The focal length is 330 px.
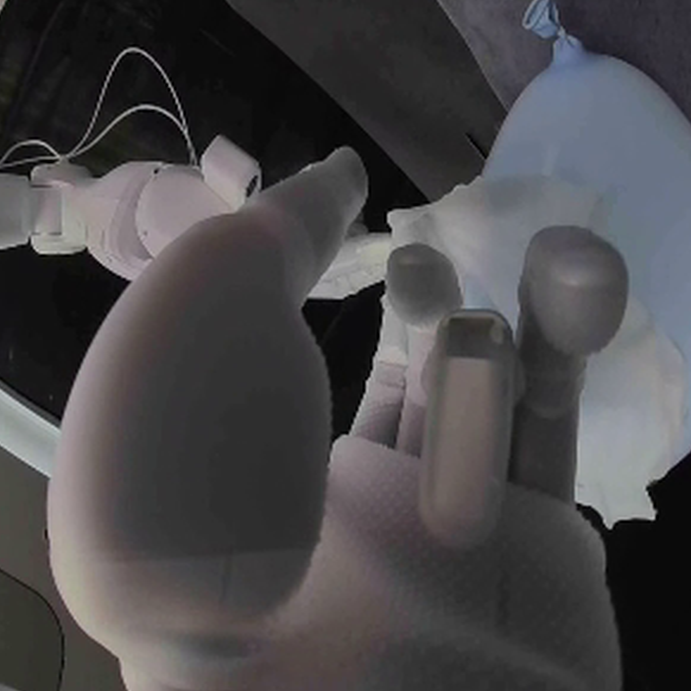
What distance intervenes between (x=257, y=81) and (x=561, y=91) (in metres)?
1.065

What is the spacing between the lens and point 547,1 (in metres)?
0.090

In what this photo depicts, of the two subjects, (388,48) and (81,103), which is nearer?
(388,48)

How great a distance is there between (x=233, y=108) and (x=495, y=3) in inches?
39.41

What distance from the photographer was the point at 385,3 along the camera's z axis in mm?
220

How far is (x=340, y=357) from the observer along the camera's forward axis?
117.5cm

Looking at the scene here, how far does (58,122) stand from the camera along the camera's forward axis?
68.1 centimetres

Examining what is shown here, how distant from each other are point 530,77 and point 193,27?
1.055 meters

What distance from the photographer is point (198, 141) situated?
896 mm

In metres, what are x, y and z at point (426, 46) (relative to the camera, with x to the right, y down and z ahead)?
(0.080, -0.222, 0.243)

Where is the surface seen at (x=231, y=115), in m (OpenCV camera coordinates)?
(-0.377, -0.606, 0.908)

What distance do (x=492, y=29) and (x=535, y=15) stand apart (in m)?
0.089

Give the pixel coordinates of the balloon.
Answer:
[644,186]

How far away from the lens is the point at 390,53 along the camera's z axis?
295mm

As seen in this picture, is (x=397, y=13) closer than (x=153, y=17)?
Yes

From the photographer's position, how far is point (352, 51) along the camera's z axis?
0.339 m

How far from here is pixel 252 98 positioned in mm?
908
